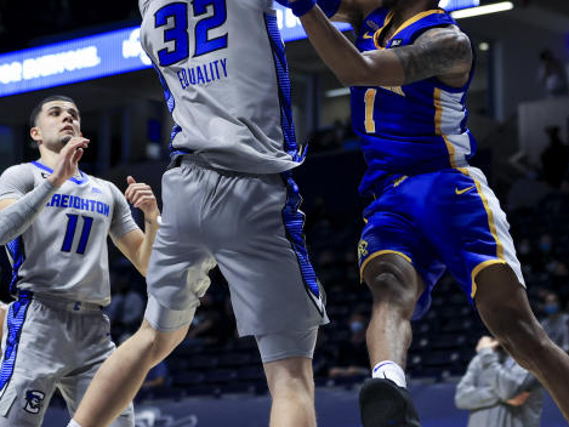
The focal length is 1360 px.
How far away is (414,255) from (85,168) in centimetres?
2620

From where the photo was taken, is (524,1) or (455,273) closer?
(455,273)

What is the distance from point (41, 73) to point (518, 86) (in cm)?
971

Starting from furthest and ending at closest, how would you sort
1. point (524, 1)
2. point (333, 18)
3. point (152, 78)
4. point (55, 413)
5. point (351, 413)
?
point (152, 78) → point (524, 1) → point (55, 413) → point (351, 413) → point (333, 18)

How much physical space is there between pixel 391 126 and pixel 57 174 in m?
1.46

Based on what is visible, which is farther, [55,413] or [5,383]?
[55,413]

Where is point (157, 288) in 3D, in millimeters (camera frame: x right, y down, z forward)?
(-458, 267, 4895)

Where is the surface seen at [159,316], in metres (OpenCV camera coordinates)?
(-0.45, 0.37, 4.95)

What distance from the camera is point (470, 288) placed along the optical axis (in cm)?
492

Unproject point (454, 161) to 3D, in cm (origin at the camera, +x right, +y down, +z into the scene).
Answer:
(64, -19, 510)

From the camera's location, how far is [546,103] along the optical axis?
24672mm

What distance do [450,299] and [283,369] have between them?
46.3ft

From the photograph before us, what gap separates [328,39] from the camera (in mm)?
4398

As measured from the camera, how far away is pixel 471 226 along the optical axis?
4925mm

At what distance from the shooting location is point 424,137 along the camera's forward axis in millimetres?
5105

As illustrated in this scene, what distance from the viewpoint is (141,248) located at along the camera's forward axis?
6.29 m

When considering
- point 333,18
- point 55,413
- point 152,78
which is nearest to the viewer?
point 333,18

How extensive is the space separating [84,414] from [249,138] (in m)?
1.22

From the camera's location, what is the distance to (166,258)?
4.83 metres

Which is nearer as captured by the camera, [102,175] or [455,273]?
[455,273]

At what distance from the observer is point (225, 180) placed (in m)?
4.74

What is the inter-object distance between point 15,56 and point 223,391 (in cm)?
1389

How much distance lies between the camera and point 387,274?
16.0 ft
